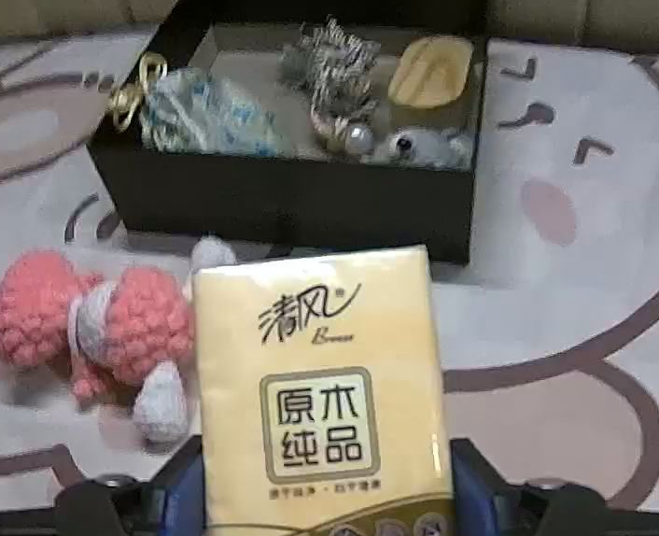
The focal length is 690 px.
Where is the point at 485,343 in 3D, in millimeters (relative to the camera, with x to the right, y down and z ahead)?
(73, 35, 318)

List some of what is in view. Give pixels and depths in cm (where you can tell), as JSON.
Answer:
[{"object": "black box", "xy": [284, 203], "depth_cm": 36.3}, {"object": "pink crochet toy", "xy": [92, 333], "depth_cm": 31.4}, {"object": "yellow tissue pack", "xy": [326, 408]}, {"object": "bunny-print mat", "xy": [648, 287], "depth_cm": 32.0}]

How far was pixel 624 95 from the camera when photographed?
1.365 feet

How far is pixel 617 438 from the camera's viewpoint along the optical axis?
0.278 meters

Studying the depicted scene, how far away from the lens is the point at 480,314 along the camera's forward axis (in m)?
0.330

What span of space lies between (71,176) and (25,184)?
39mm

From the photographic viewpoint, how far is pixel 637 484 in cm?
26.5

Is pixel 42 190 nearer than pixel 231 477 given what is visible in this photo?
No

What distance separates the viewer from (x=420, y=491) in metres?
0.112

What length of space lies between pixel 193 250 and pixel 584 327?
0.216m

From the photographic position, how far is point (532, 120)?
41.8cm

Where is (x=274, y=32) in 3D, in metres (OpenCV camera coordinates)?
(-0.041, -0.180, 0.506)

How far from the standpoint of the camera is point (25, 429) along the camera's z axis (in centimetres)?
33.1

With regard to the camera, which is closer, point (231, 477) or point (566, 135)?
point (231, 477)

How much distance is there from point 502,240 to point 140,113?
0.239 metres

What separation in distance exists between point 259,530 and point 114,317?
0.713 ft

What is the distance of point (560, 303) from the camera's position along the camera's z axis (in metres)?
0.325
